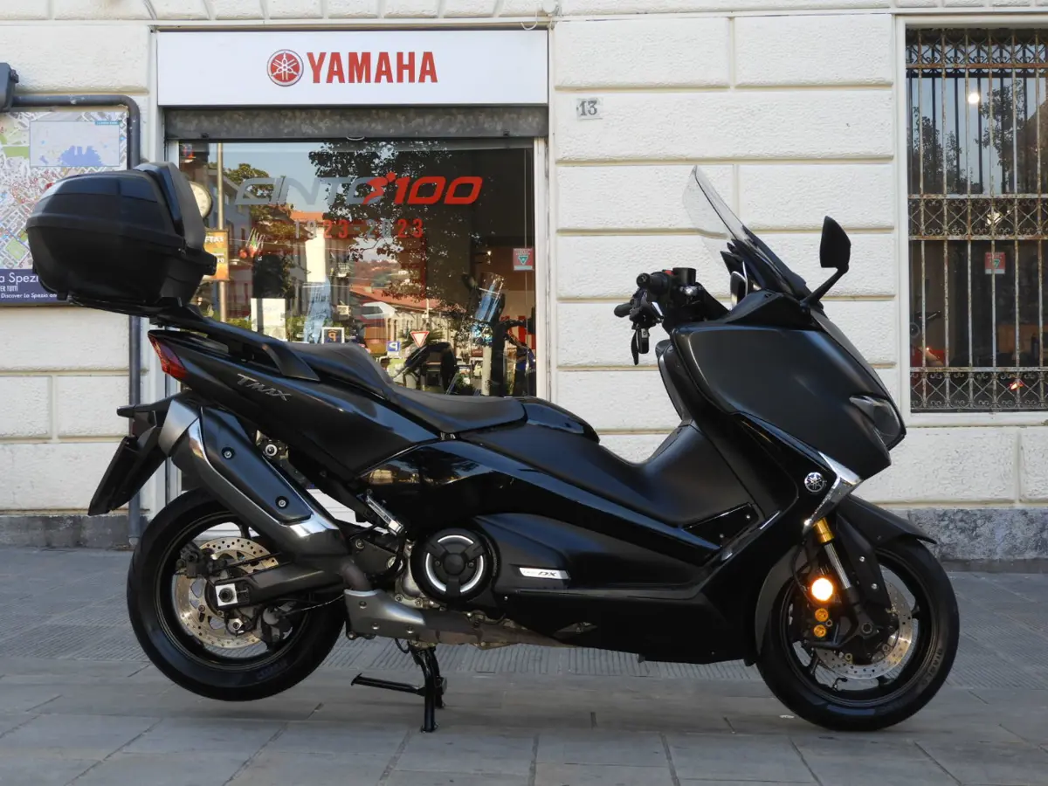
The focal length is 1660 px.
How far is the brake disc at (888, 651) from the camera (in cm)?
419.0
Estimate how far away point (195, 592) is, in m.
4.210
